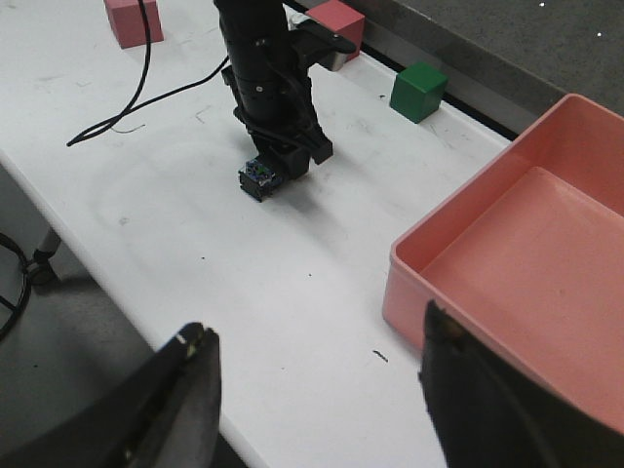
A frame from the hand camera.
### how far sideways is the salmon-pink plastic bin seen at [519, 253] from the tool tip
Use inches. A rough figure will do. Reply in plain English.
The left/right displacement of the salmon-pink plastic bin seen at [519, 253] relative to the tool tip is 8 in to the right.

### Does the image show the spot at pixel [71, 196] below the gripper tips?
No.

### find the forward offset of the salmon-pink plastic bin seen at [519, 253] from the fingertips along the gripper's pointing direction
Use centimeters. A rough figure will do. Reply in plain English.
For the fingertips to be even with the salmon-pink plastic bin seen at [519, 253], the arm must advance 36 cm.

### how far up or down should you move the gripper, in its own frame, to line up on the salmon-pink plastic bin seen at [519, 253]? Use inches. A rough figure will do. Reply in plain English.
For the arm to point straight at the salmon-pink plastic bin seen at [519, 253], its up/down shift in the tool frame is 5 in down.

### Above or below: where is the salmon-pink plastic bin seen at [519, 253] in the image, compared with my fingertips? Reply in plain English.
In the image, the salmon-pink plastic bin seen at [519, 253] is above the fingertips.

